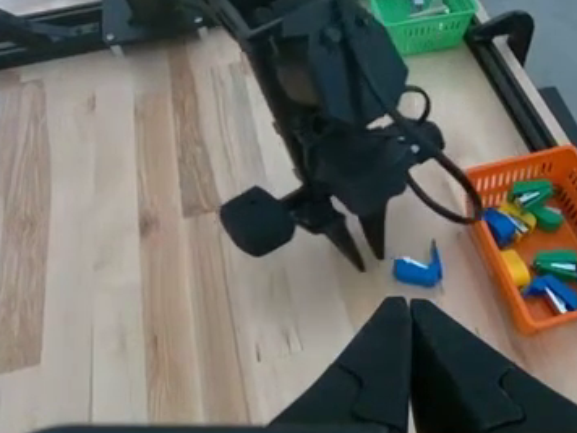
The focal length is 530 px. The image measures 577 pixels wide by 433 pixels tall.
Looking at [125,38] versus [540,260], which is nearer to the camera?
[540,260]

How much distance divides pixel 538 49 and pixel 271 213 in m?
1.785

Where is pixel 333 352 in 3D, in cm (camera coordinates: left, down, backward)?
(-3.8, 11.4, -43.6)

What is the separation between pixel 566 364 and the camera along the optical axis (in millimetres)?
397

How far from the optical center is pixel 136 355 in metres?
0.462

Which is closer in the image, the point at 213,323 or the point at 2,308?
the point at 213,323

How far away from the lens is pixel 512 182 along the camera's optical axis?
0.460 m

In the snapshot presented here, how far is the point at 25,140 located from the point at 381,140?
440 mm

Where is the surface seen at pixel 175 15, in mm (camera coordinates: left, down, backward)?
(136, -248, -679)

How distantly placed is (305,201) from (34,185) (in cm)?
32.2

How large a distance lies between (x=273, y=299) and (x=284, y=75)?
0.692 ft

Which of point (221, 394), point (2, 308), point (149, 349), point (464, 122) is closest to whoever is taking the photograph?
point (221, 394)

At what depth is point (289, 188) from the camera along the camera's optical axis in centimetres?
53.7

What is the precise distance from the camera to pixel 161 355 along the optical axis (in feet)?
1.504

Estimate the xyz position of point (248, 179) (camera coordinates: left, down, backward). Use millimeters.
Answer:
(39, -38, -552)

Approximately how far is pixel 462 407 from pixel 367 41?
27.7cm

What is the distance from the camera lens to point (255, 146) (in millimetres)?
577

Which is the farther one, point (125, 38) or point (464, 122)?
point (125, 38)

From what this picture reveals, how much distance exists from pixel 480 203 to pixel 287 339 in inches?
7.81

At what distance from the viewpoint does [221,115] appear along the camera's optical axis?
0.609 meters

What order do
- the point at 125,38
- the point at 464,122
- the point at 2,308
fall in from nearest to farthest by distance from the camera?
the point at 2,308 → the point at 464,122 → the point at 125,38

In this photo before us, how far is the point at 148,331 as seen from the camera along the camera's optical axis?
0.473m

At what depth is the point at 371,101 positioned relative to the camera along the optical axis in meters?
0.320
